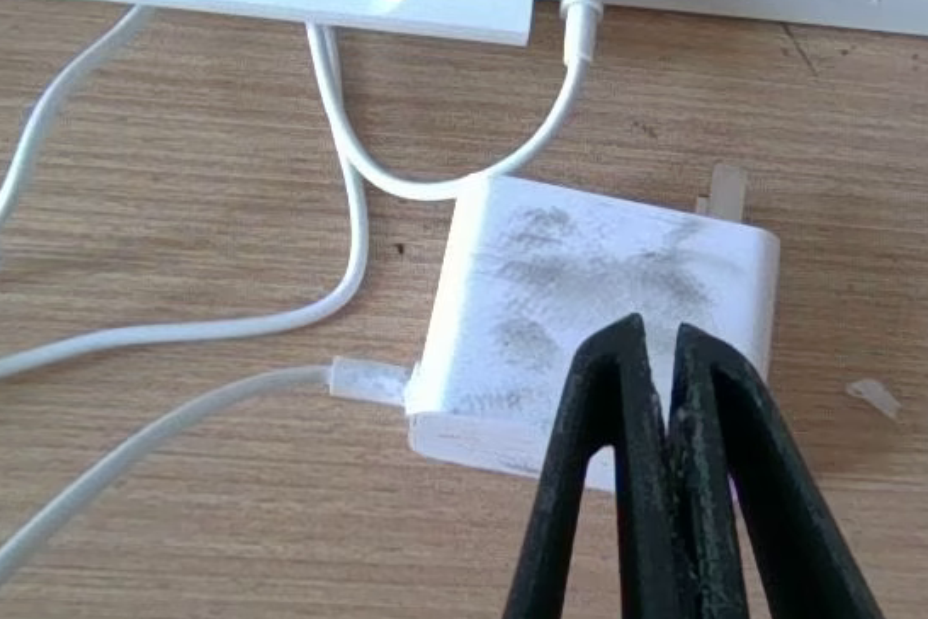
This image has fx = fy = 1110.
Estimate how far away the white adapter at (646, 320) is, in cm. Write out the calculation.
Actual size ≈ 5.7 cm
Endpoints: (429, 329), (772, 316)
Size in the image = √((772 − 429)² + (329 − 316)²) = 343 px
Depth = focal length × actual size ÷ size in the image = 1110 × 5.7 ÷ 343 = 18.4 cm
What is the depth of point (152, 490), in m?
0.193
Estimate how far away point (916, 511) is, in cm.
21.1
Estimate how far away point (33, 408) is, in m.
0.195
